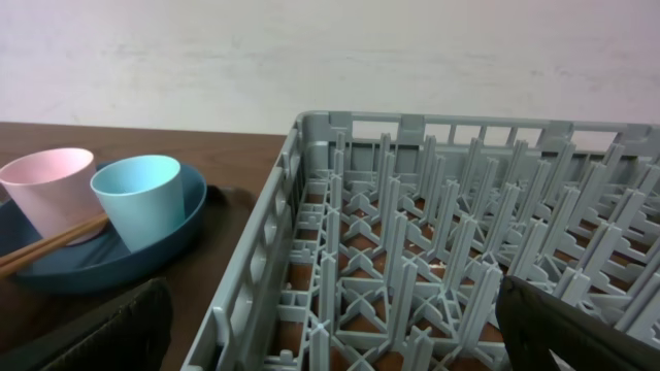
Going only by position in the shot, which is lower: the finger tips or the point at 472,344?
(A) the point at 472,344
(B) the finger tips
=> A
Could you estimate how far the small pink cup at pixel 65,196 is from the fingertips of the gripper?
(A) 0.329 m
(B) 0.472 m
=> A
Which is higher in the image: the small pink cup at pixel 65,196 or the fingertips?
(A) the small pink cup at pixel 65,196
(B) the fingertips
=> A
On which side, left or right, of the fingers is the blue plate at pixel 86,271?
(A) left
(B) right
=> A
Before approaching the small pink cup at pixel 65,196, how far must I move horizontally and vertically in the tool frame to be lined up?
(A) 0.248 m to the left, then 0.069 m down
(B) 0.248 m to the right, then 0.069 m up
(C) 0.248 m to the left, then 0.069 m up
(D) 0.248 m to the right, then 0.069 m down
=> A
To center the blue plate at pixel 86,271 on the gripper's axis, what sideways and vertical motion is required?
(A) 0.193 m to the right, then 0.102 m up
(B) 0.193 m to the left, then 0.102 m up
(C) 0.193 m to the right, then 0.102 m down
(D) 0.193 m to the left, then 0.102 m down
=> D
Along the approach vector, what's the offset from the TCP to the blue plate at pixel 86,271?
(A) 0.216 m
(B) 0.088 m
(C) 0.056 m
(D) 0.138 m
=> D
